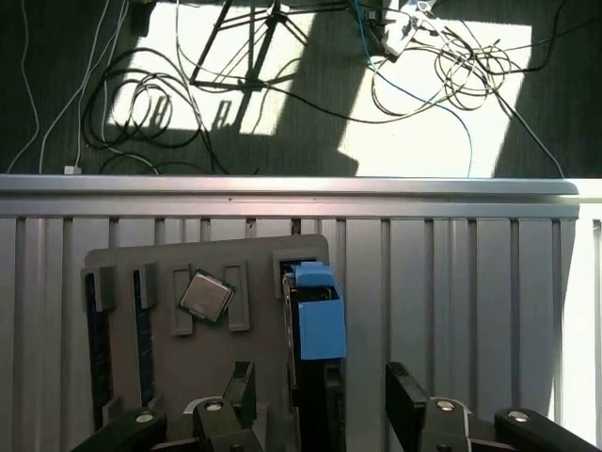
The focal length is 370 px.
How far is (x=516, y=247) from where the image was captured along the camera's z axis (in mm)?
340

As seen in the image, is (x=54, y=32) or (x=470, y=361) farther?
(x=54, y=32)

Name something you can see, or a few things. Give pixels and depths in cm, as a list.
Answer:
- grey holder [122, 267]: 31.4 cm
- processor chip [206, 298]: 30.5 cm
- blue bracket [322, 325]: 16.8 cm
- disk [303, 378]: 17.1 cm

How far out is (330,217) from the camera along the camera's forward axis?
332 mm

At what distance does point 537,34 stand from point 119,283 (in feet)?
4.82

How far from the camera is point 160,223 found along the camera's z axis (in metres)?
0.33

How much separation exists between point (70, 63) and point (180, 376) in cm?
123.7

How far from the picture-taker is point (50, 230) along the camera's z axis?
32.1cm

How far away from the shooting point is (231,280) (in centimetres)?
31.0

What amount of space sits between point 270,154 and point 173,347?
929mm

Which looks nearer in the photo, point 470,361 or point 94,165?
point 470,361

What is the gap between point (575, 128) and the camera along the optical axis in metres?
1.21

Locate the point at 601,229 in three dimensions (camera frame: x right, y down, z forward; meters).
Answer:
(0.279, -0.001, 0.342)

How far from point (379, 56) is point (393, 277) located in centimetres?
106.5

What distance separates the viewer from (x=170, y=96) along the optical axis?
116.7cm

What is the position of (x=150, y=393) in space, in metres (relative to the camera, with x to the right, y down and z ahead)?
(-0.123, 0.133, 0.303)

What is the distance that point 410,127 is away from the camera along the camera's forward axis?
119.8 centimetres
